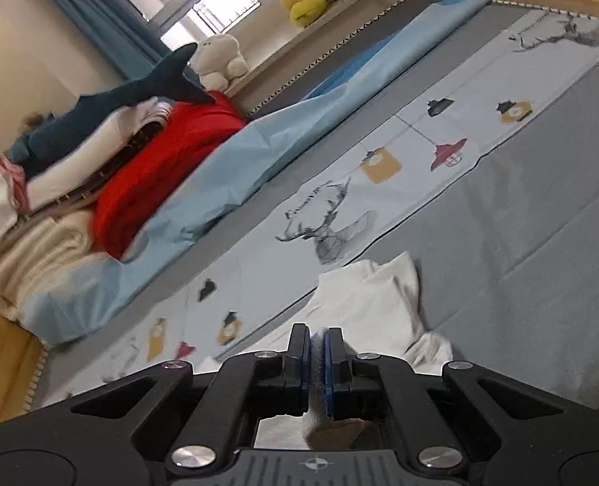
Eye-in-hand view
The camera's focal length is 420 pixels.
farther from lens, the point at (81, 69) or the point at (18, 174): the point at (81, 69)
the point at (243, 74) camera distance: 5.1 ft
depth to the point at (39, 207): 4.1 ft
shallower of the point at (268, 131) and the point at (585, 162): the point at (585, 162)
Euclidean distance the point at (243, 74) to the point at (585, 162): 4.5 ft
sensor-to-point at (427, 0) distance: 4.0 ft
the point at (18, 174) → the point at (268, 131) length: 3.1 ft
